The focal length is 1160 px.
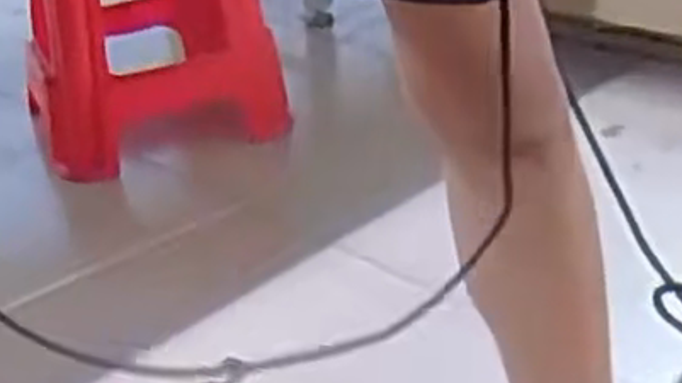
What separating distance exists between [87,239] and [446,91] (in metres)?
1.08

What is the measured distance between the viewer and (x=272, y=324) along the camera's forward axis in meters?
1.31

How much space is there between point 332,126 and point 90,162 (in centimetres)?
62.6

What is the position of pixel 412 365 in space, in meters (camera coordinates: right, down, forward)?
(0.074, 0.185, 1.272)

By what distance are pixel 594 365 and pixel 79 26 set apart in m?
0.96

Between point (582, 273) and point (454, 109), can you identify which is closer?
point (454, 109)

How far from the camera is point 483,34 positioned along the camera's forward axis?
2.223 ft

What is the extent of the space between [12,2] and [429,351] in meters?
1.30

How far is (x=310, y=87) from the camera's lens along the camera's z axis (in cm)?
211.9

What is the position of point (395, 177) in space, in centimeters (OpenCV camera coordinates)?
(9.7, -2.6, 214.3)

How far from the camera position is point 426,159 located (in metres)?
2.13

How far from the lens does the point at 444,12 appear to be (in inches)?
26.77

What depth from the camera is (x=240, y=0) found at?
165.5 cm

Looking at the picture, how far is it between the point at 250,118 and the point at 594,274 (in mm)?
949

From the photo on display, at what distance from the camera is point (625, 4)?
5.934ft

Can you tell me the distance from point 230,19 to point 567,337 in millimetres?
969

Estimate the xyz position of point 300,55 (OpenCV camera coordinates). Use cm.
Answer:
(-7.4, -24.7, 210.8)

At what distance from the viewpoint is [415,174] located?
6.977ft

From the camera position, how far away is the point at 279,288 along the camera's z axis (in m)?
1.36
